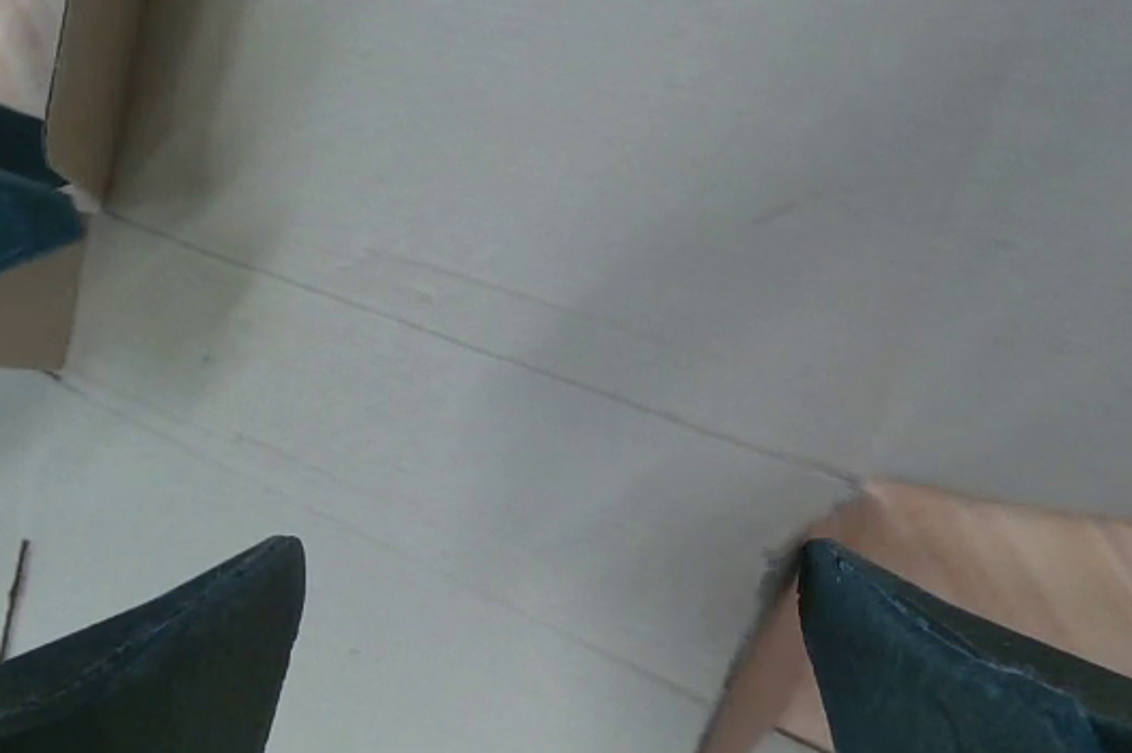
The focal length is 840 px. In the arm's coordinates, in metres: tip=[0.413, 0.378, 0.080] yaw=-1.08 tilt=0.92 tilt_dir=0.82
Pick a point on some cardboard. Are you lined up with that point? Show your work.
Cardboard: pixel (9, 321)
Going straight down, the gripper lands at: (624, 525)
Offset right in the picture ≈ -0.200 m
Offset up in the picture ≈ 0.058 m
Picture right, in the arm's axes = (cos(yaw), sin(yaw)) = (cos(-1.08), sin(-1.08)) = (0.471, -0.882)
Picture up, in the arm's axes = (-sin(yaw), cos(yaw)) = (0.882, 0.471)
Move = offset right * picture right + offset up * picture up = -0.200 * (0.471, -0.882) + 0.058 * (0.882, 0.471) = (-0.043, 0.204) m
Target = tip + move = (0.413, 0.378) + (-0.043, 0.204) = (0.370, 0.582) m
Distance to move = sqrt((-0.043)^2 + 0.204^2) = 0.208 m
Lined up (within 0.02 m)? 0.208 >= 0.02, so no
